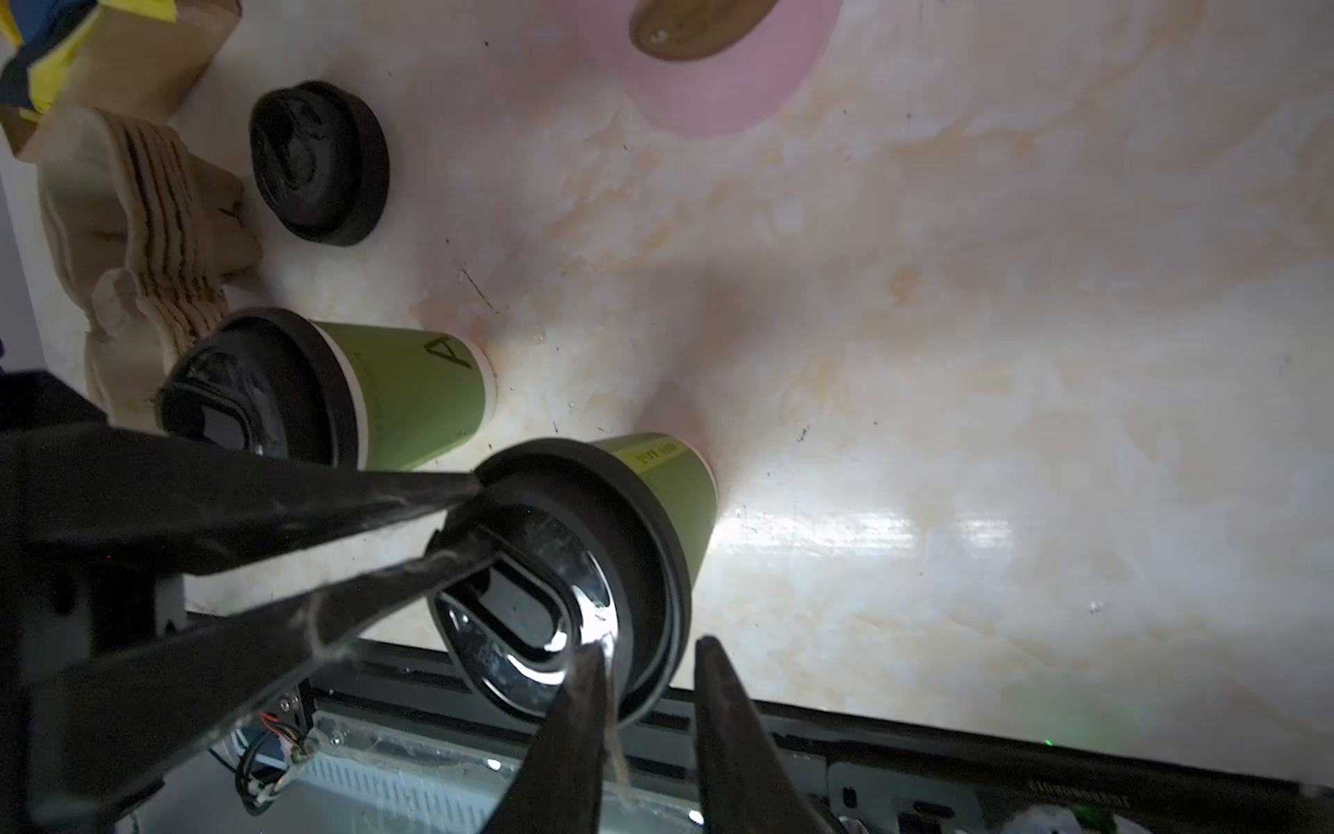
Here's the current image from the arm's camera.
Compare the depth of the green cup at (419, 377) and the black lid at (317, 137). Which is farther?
The black lid.
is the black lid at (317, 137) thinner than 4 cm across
No.
